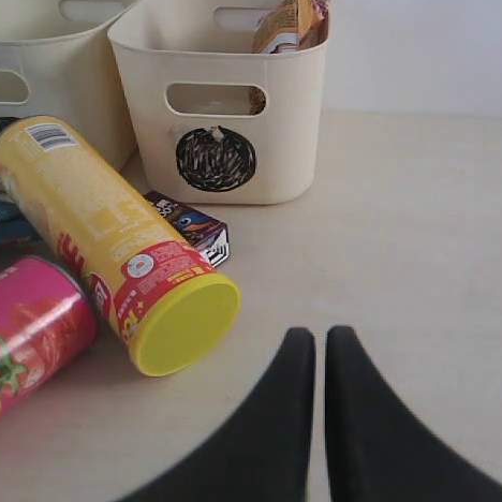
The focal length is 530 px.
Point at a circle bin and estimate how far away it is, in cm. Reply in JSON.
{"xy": [189, 68], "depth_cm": 39.5}
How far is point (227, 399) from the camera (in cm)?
32.0
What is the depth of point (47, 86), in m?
0.423
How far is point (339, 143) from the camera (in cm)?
60.1
